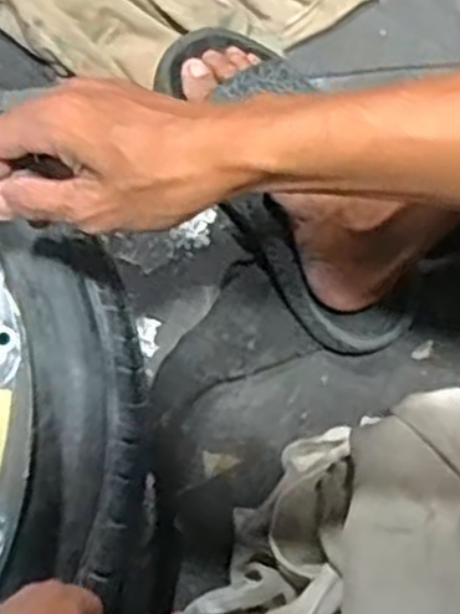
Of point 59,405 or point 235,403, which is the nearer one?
point 59,405

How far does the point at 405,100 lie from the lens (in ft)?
1.25

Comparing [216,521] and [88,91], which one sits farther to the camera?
[216,521]

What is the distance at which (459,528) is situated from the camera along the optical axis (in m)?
0.56

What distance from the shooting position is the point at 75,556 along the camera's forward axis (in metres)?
0.51

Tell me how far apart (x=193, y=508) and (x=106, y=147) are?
35.2 centimetres

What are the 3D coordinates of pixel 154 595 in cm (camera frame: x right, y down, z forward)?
(-5.6, 21.2, 66.7)

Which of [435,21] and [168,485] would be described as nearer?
[168,485]

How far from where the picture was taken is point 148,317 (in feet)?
2.33

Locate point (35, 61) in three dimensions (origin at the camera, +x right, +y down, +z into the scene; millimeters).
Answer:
(-165, -208, 752)

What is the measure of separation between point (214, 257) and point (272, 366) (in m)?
0.10

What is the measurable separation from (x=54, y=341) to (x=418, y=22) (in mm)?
461

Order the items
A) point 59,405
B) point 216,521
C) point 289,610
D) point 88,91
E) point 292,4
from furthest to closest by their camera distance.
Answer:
1. point 292,4
2. point 216,521
3. point 289,610
4. point 59,405
5. point 88,91

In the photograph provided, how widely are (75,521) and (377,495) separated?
19.0 cm

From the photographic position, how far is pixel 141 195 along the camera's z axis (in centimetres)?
41.2

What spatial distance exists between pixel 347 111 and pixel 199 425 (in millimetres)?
358

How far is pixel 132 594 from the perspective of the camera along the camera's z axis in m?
0.67

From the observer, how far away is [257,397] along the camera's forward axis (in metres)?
0.70

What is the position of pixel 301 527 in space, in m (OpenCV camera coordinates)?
(0.050, 0.155, 0.641)

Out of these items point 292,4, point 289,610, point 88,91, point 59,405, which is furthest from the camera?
point 292,4

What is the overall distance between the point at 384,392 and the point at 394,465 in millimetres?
136

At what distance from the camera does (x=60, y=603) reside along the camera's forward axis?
8.24 inches

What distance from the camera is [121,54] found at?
730 mm
